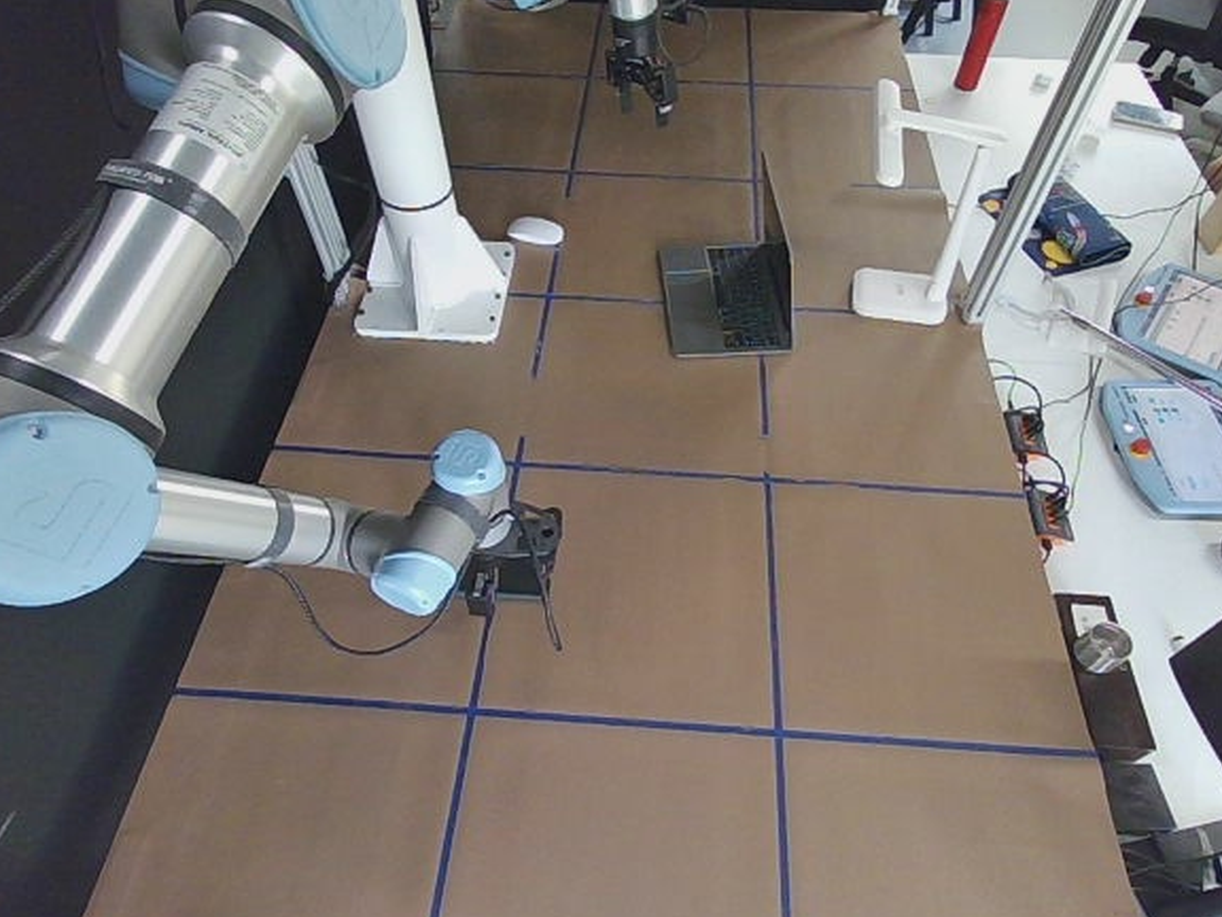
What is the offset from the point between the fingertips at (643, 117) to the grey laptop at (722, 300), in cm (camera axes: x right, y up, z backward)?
15.0, -29.5, -9.7
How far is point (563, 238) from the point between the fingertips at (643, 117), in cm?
29.0
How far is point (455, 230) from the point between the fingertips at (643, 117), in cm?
38.5
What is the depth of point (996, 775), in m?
0.977
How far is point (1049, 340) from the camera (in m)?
1.566
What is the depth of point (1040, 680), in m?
1.046
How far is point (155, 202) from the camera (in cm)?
50.8
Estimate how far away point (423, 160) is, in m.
1.214
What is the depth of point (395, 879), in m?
0.909
